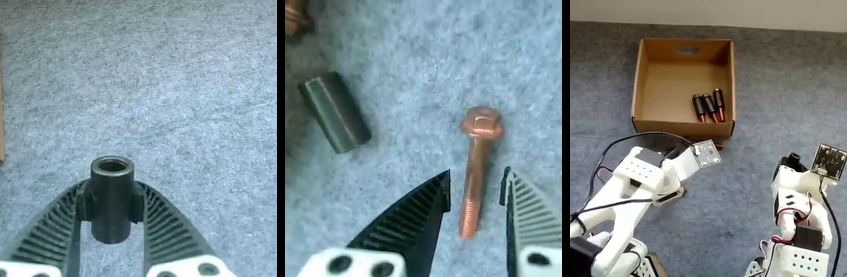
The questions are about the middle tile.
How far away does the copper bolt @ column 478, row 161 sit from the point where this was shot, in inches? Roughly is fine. Around 5 inches.
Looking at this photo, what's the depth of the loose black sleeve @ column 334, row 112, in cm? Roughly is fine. Around 11 centimeters.
